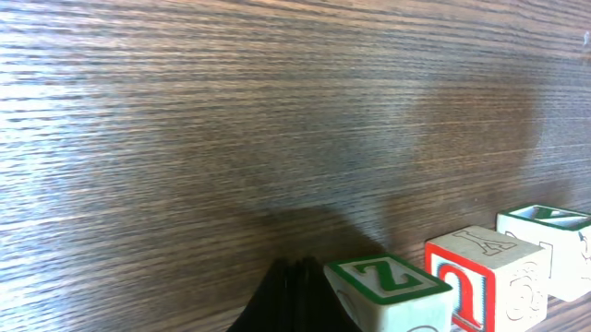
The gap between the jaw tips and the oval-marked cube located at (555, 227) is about 112 mm.
